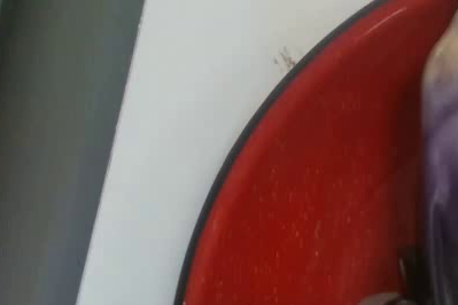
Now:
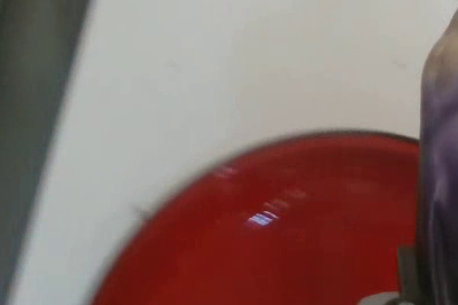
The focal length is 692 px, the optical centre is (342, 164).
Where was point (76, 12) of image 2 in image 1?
out of view
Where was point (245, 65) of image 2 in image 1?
out of view
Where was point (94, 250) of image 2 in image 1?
[230, 126]
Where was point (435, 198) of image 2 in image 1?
moved
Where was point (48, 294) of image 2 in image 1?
[163, 188]
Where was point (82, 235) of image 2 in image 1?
[211, 102]
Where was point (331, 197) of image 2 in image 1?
out of view
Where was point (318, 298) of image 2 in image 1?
out of view
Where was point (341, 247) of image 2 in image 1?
out of view
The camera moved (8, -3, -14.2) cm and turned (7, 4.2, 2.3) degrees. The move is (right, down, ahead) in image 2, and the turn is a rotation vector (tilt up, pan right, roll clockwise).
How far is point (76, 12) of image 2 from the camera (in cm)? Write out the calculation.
Same point in image 1: out of view, so can't triangulate
Depth by eye ≈ 48.0 cm
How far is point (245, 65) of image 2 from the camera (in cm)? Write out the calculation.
Same point in image 1: out of view, so can't triangulate
Depth by eye ≈ 42.1 cm
